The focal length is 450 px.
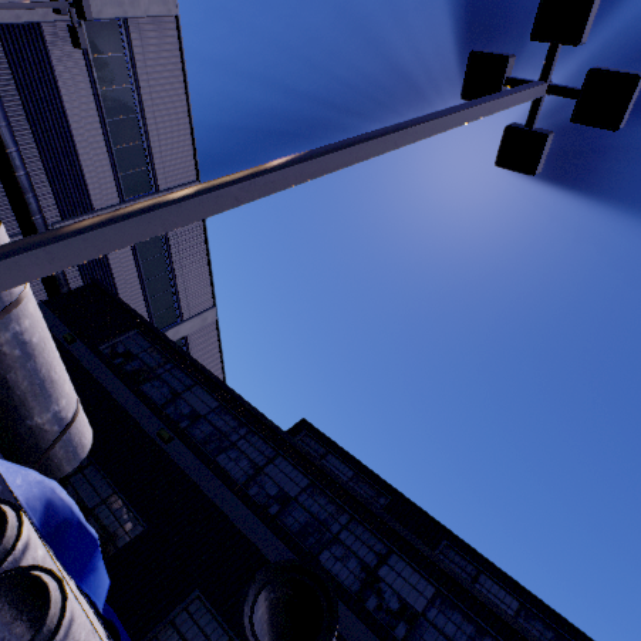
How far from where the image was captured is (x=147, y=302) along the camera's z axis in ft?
81.0

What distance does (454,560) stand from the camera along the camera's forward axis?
1351 centimetres

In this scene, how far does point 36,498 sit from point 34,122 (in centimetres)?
1659

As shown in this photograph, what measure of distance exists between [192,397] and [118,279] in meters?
11.5

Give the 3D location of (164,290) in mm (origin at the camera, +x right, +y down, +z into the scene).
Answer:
(-8802, -1625, 25388)

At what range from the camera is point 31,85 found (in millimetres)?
16739

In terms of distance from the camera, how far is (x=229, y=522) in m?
10.9

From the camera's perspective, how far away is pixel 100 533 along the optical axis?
420 inches

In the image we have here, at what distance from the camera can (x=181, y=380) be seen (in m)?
14.8

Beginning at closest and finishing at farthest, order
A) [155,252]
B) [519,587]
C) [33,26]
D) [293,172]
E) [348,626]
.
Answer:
1. [293,172]
2. [348,626]
3. [519,587]
4. [33,26]
5. [155,252]

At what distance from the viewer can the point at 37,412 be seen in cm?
873

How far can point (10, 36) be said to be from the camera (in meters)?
15.7

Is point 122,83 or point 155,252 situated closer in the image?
point 122,83

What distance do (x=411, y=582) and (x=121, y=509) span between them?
23.6 ft

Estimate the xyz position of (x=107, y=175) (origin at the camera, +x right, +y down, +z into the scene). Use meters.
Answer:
(-9.48, -6.38, 20.18)

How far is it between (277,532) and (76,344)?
9.96 metres

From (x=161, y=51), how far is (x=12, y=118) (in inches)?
266

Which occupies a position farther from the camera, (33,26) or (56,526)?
(33,26)

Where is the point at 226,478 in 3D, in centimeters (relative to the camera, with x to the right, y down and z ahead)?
(-250, 418, 1185)

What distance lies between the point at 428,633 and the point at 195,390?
9.17 m

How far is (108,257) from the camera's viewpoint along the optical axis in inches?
863

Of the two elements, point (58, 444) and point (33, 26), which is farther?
point (33, 26)

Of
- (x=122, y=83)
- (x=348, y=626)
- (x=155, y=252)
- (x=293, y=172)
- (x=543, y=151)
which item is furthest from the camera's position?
(x=155, y=252)
